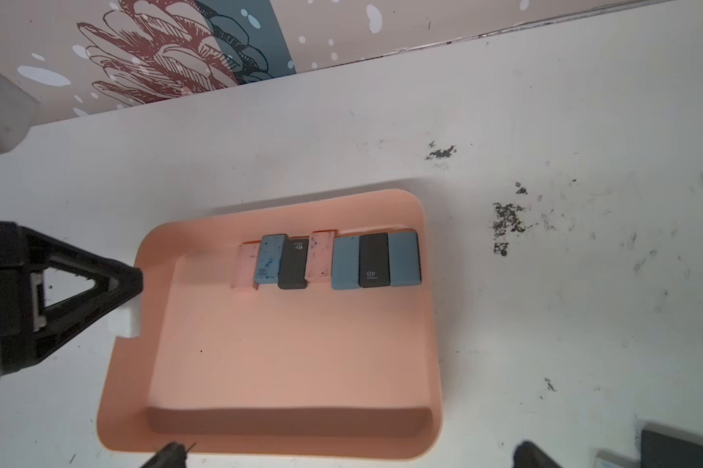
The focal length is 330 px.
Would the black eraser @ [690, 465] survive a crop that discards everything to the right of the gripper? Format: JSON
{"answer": "no"}
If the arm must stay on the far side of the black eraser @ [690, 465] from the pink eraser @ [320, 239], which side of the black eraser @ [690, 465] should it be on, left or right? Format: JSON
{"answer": "right"}
